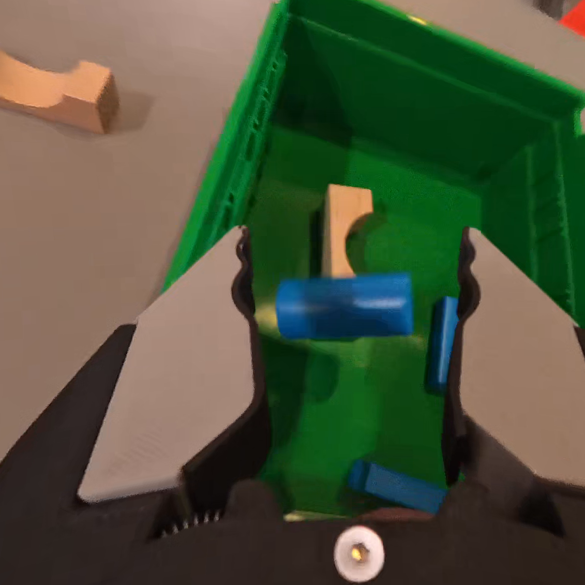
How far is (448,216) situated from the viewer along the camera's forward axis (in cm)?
31.5

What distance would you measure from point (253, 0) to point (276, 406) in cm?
33.5

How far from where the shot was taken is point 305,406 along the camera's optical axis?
0.823ft

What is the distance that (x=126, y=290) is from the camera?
258 millimetres

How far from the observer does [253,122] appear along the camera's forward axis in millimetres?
218

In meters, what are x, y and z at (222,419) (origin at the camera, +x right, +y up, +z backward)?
(-0.011, -0.021, -0.074)

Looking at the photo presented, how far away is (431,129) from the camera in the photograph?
29.8cm

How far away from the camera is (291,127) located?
31.4 centimetres

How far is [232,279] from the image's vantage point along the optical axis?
0.356ft

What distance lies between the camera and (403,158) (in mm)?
326

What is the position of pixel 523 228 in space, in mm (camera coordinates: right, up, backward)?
(166, 46, -273)

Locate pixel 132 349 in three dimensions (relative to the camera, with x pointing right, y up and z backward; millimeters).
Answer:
(-31, -11, -91)

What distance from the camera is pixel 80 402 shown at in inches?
3.18

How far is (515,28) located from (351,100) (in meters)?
0.293
